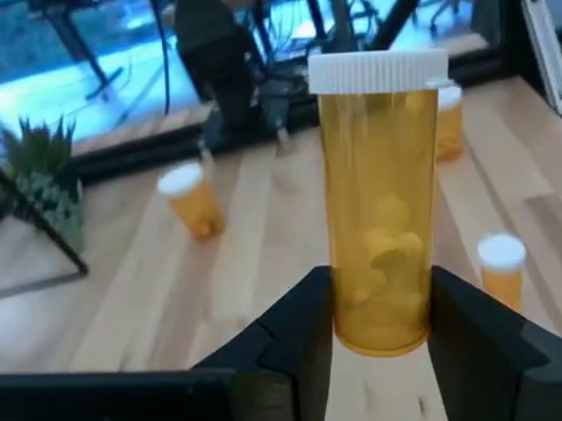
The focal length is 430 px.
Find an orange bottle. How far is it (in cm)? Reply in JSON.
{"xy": [376, 222], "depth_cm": 8.2}
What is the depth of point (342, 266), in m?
0.090
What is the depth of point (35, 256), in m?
0.495
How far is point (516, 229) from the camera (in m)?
0.342
